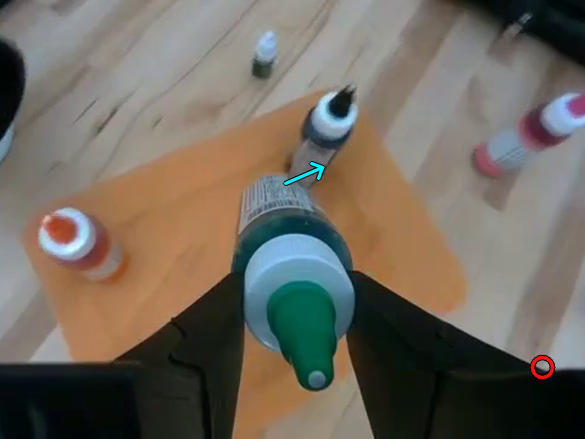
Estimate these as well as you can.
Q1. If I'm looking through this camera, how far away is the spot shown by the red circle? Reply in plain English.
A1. Estimated at 35.7 centimeters.

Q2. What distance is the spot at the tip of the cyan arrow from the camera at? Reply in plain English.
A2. Estimated at 31.9 centimeters.

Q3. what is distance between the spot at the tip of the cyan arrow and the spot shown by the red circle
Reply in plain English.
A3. Approximately 26.1 centimeters.

